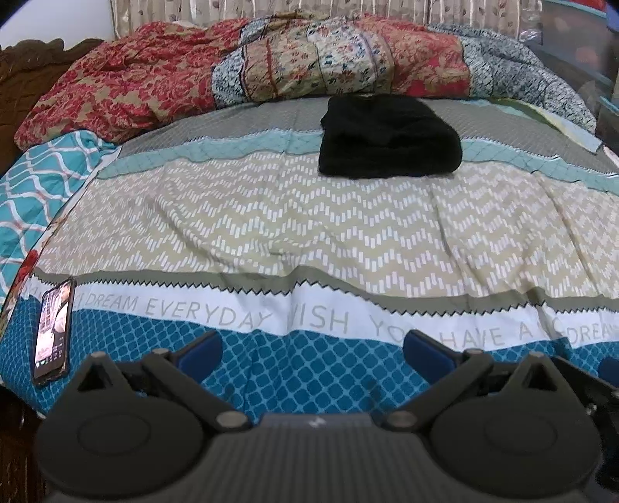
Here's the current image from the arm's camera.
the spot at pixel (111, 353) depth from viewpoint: 21.9 centimeters
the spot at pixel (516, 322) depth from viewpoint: 21.9 centimeters
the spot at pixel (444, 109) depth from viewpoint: 55.3 centimeters
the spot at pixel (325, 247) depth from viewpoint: 27.8 centimeters
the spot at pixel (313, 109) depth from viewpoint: 55.2 centimeters
